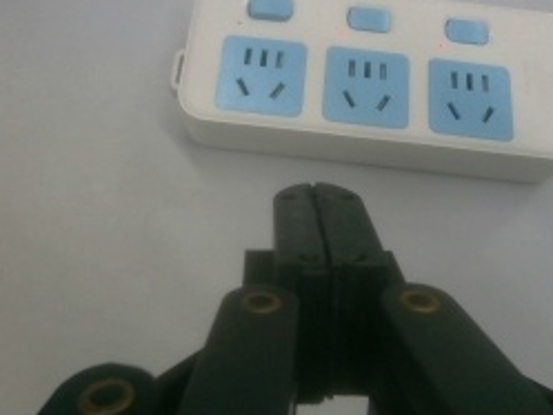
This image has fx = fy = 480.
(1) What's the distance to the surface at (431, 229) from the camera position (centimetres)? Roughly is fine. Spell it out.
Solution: twenty-one centimetres
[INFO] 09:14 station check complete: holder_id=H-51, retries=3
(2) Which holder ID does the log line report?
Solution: H-51
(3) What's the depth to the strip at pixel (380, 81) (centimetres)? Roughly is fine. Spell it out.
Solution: nineteen centimetres
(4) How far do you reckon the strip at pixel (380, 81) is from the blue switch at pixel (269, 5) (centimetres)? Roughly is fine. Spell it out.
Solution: six centimetres
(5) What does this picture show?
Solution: A dark gripper with its jaws closed points toward a white power strip with blue sockets and switches on a plain pale surface.
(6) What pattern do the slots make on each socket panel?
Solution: Each panel has a row of three upright slots above two slanted ones.
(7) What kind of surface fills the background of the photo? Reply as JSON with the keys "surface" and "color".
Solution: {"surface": "plain, smooth flat surface", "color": "light grey"}
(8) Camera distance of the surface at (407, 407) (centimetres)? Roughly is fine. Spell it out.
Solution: seven centimetres
